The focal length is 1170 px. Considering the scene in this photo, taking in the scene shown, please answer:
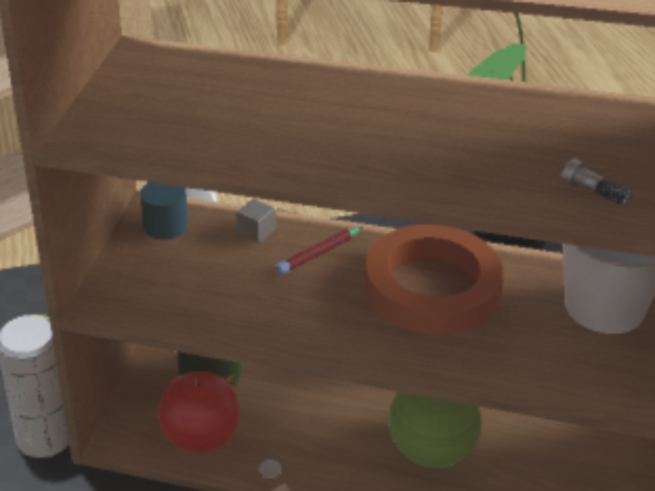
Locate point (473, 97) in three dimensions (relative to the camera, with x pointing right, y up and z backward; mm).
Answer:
(114, 116, -922)

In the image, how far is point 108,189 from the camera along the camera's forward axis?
102.1cm

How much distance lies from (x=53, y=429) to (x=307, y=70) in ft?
1.30

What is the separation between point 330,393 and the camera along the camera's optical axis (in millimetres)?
1132

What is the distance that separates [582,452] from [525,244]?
0.878 ft

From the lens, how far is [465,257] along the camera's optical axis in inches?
39.77

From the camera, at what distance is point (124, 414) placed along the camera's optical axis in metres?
1.10

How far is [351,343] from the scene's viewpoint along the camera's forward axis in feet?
3.10

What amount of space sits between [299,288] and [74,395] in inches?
8.64

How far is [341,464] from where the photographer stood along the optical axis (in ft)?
3.50

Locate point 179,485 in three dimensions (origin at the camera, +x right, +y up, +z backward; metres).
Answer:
(-0.132, -0.213, -1.052)

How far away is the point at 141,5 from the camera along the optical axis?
2506mm

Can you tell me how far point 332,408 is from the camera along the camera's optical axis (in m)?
1.12

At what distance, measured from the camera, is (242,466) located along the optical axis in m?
1.06

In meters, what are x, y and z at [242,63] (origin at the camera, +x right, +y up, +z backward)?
(-0.070, 0.150, -0.958)
